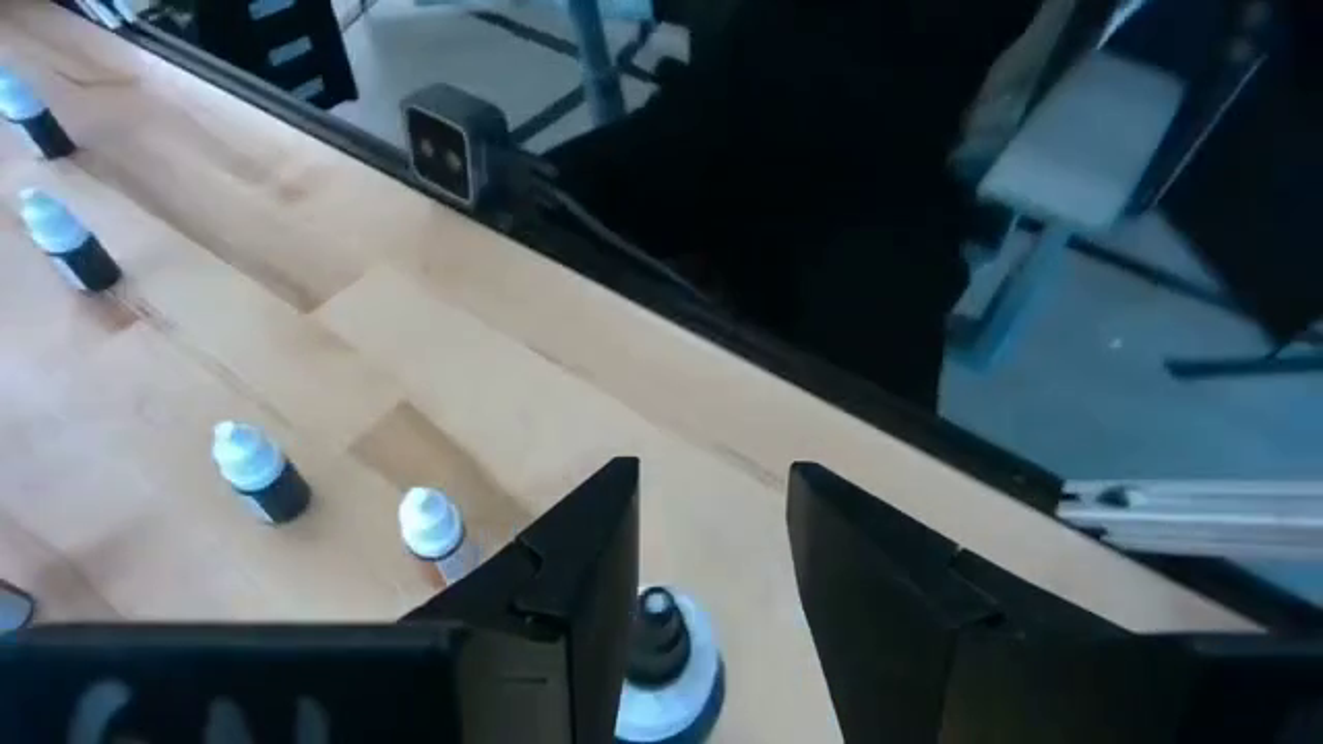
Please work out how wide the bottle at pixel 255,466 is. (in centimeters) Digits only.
1.9
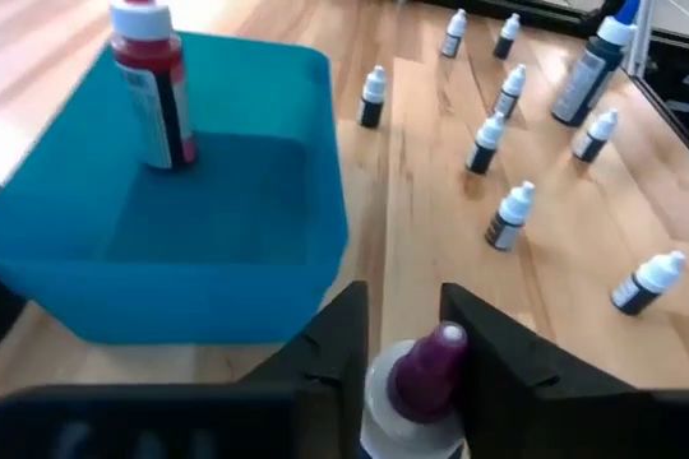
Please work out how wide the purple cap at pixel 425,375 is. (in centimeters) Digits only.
1.4
